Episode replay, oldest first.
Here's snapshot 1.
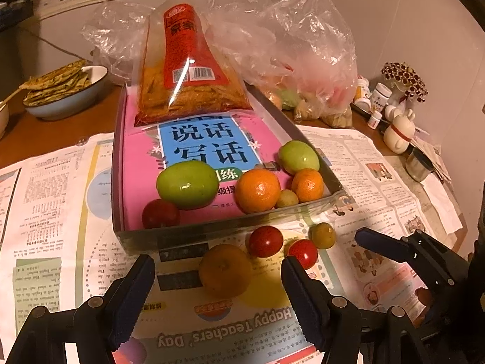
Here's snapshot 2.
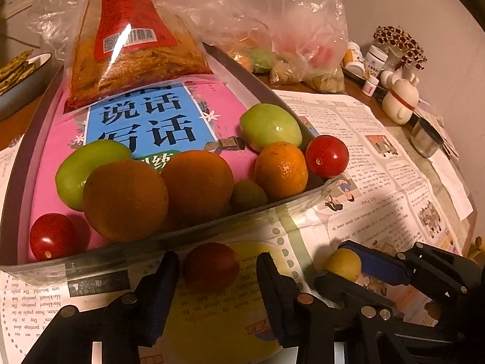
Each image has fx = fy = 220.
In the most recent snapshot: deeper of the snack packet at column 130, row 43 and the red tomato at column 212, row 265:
the snack packet
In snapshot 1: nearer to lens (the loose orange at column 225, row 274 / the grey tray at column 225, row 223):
the loose orange
